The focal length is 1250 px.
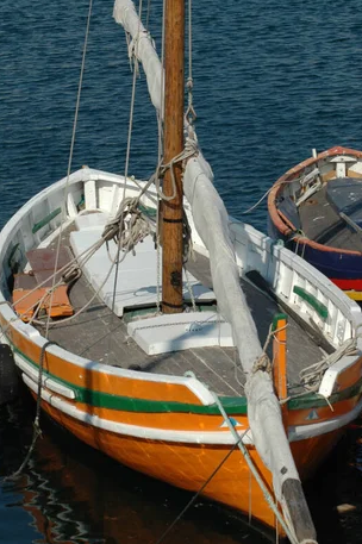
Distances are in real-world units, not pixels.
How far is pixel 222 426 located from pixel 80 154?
24.4 metres

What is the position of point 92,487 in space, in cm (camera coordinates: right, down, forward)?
(-178, 432, 2510)

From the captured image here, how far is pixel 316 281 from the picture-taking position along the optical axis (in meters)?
26.2

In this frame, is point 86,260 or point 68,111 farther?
point 68,111

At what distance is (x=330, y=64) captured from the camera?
5193cm

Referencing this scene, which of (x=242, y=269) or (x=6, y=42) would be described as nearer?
(x=242, y=269)

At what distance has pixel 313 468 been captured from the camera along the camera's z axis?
77.7ft

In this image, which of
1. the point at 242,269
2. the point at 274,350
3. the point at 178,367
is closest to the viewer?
the point at 274,350

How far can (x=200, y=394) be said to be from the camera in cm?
2171

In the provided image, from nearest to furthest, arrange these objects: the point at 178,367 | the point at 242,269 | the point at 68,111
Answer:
the point at 178,367, the point at 242,269, the point at 68,111

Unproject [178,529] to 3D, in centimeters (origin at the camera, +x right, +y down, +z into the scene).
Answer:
(-6, 480, 2339)

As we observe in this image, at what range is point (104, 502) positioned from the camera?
80.6 feet

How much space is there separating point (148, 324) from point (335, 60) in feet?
97.4

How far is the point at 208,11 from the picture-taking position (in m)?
58.1

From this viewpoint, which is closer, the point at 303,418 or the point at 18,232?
the point at 303,418

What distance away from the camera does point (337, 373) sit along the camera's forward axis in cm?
2250

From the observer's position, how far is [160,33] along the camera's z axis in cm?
5669

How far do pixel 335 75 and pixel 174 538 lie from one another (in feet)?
103

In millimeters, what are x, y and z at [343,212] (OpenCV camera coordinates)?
(4230, -1549, 32579)

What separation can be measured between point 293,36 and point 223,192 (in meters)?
15.8

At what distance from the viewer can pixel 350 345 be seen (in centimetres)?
2339

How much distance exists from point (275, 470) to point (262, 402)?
172cm

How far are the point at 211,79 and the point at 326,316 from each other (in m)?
26.7
